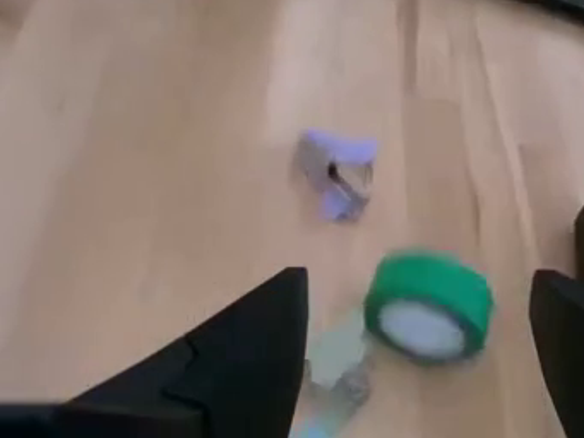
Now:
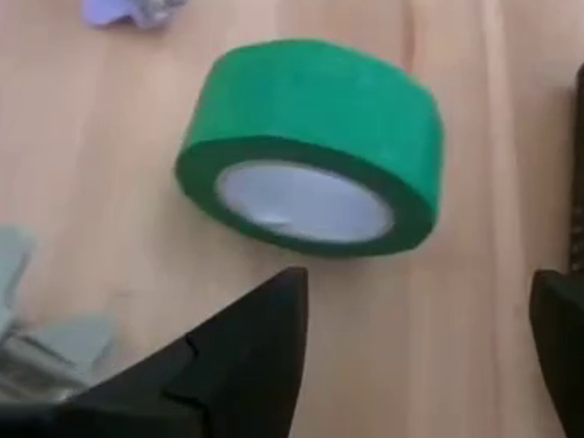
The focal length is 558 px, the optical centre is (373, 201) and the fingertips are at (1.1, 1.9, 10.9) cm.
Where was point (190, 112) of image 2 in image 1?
[372, 275]
